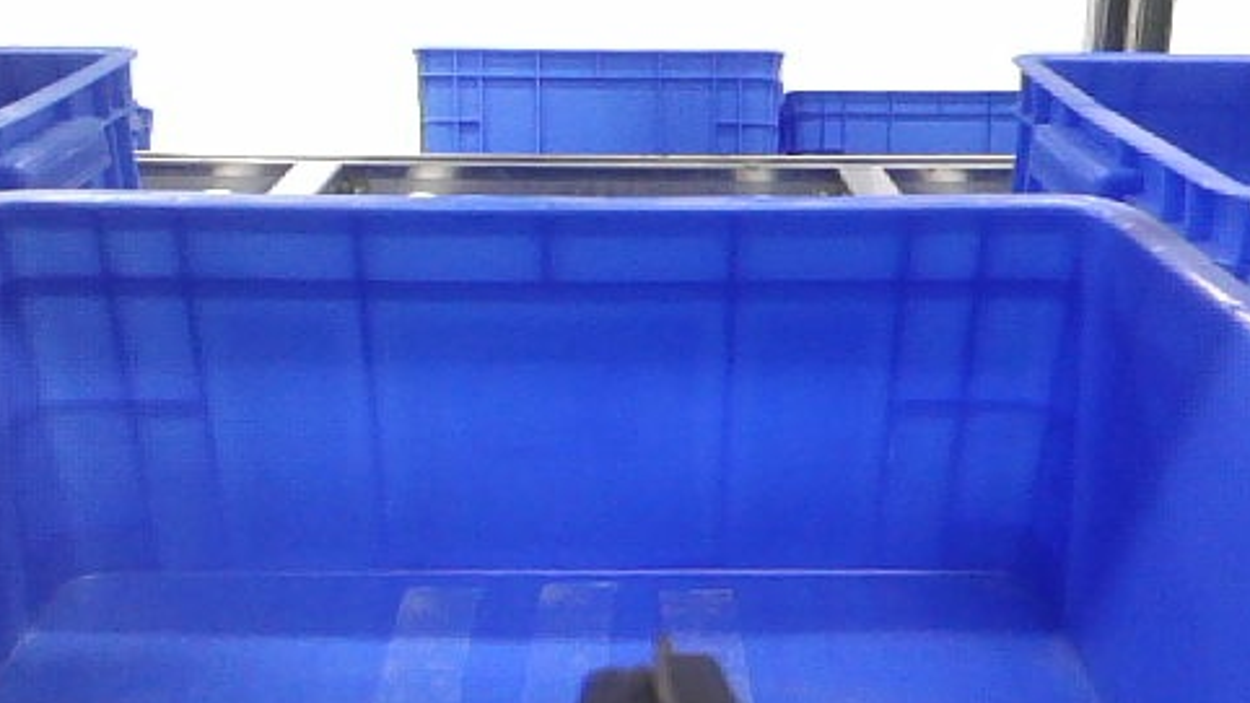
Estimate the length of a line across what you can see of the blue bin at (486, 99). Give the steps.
Actual span: about 42.7 cm
Opposite edges: (420, 100), (778, 104)
Span in pixels = sqrt((778 - 420)^2 + (104 - 100)^2) = 358 px
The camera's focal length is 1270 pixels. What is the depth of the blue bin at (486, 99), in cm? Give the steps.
Depth = focal length * actual span / span in pixels = 1270 * 42.7 / 358 = 151.5 cm
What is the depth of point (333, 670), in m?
0.473
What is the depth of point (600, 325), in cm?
48.6
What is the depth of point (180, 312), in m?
0.483
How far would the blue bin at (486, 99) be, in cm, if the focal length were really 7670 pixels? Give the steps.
Depth = focal length * actual span / span in pixels = 7670 * 42.7 / 358 = 914.8 cm
